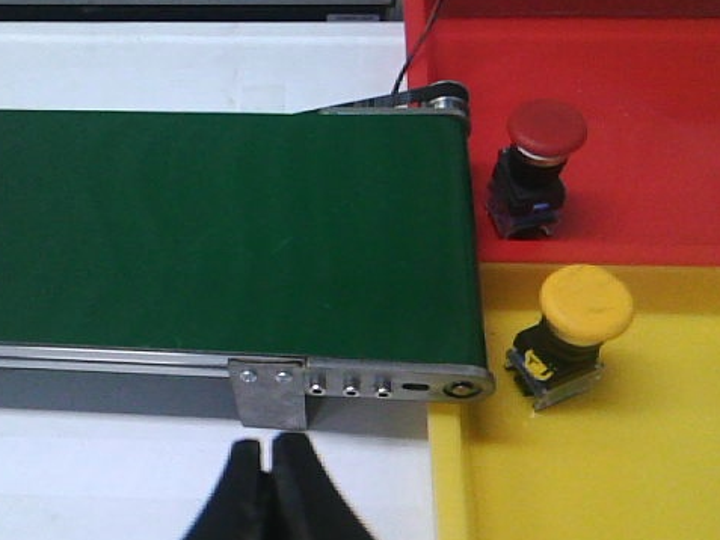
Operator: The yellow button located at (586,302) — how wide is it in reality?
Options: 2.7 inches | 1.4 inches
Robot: 1.4 inches
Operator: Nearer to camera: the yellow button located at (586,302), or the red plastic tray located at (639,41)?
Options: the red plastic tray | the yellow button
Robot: the yellow button
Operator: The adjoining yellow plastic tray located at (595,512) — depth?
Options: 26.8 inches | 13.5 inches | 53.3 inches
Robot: 13.5 inches
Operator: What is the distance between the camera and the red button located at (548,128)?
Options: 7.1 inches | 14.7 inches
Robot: 14.7 inches
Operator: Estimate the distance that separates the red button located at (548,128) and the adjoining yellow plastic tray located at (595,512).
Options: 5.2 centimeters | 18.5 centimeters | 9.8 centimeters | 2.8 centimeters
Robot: 18.5 centimeters
